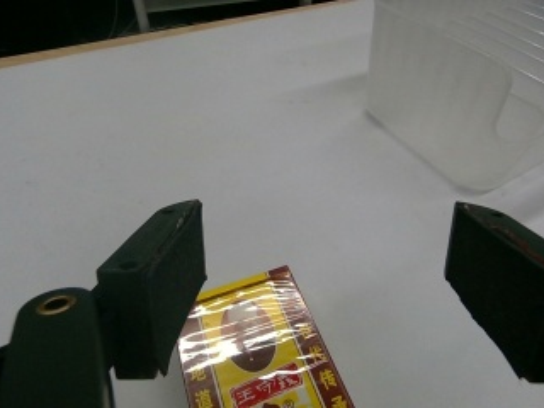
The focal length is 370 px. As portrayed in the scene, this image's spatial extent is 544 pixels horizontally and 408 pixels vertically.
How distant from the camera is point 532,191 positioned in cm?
25.4

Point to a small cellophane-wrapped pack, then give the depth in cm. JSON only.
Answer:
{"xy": [259, 349], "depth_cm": 16.0}

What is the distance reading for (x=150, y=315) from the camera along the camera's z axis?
2.76 inches

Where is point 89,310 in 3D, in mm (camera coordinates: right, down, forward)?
(-31, 18, 65)

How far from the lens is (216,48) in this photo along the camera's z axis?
1.296 ft

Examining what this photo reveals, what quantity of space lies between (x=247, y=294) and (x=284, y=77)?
0.25 meters

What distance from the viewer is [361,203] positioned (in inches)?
9.66

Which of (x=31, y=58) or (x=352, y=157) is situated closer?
(x=352, y=157)

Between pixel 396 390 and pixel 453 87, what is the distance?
174mm

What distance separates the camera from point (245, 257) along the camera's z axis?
0.22m

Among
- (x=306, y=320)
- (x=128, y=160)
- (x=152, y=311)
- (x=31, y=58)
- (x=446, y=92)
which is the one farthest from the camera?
(x=31, y=58)

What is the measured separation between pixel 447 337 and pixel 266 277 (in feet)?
0.32

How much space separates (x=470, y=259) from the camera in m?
0.09

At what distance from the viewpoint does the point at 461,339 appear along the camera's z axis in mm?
183

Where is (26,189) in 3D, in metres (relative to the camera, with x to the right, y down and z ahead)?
(-0.164, -0.010, 0.254)

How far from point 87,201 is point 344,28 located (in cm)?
35.0

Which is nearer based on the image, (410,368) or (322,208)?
(410,368)

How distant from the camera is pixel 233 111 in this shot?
31.6 cm
